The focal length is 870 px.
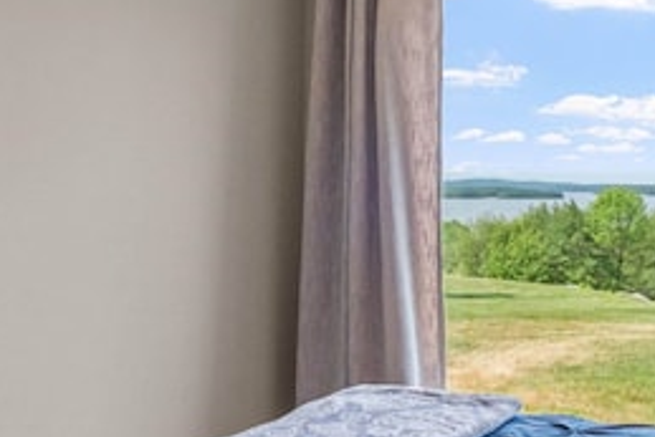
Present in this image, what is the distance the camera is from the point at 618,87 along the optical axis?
302cm

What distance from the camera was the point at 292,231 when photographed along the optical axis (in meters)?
3.59

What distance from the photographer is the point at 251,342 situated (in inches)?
136

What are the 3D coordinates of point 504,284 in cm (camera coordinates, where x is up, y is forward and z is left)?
(-26, 334, -70)

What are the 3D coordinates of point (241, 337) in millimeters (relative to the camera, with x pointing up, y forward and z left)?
(-445, 3402, 306)

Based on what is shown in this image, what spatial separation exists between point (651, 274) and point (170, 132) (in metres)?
1.74

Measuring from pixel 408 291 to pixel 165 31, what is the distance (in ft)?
4.08

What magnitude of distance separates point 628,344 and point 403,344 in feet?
2.68

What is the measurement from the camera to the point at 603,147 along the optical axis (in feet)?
10.0

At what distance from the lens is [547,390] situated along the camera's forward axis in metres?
3.27

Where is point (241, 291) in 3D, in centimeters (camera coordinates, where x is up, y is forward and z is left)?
(-27, 339, 31)

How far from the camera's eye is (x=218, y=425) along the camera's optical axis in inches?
131

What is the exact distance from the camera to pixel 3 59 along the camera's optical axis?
8.52 feet

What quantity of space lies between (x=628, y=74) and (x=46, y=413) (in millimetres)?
2198

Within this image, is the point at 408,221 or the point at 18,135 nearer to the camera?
the point at 18,135

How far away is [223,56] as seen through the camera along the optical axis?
327 cm

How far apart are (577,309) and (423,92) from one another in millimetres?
999

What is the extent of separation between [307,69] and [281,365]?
1.20 m

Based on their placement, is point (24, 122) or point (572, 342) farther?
point (572, 342)

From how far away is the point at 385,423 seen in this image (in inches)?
74.4
